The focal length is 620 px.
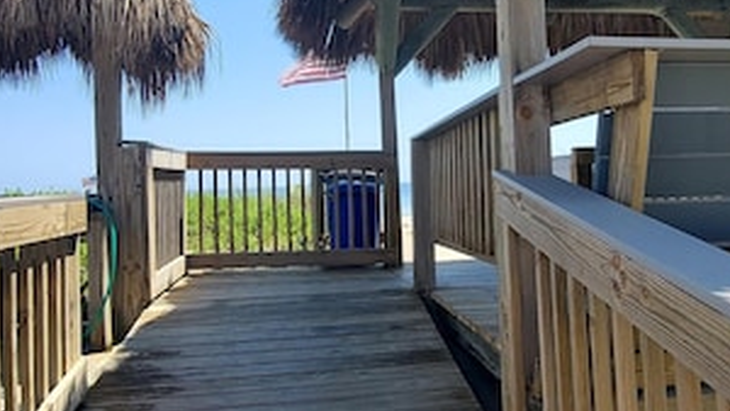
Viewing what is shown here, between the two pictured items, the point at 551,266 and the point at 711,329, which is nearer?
the point at 711,329

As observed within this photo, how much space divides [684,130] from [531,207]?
0.49 metres

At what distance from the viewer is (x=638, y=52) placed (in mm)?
1486

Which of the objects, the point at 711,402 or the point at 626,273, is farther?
the point at 711,402

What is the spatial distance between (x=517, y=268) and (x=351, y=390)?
42.0 inches

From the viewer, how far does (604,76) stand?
5.43 ft

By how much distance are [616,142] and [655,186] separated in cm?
23

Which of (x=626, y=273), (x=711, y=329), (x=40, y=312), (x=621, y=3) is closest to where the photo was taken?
(x=711, y=329)

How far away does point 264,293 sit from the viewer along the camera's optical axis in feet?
14.3

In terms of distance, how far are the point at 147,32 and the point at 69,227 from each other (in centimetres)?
156

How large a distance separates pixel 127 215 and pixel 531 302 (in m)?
2.33

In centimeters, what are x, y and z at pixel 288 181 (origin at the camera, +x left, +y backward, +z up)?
(64, -523, 23)

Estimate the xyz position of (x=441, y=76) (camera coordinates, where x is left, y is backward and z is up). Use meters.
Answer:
(-0.79, -6.20, 1.34)

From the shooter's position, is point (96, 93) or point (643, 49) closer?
point (643, 49)

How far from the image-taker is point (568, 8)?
4679mm

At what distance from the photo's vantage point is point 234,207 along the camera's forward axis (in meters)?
5.36

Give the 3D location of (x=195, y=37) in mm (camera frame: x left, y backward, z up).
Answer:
(1214, -4373, 1221)

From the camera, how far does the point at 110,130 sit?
136 inches

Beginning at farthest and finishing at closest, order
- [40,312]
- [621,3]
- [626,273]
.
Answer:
[621,3], [40,312], [626,273]

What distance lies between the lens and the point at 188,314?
380 centimetres

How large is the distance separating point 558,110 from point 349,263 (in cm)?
348

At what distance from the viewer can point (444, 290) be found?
13.0 ft

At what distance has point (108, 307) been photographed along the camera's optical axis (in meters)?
3.27
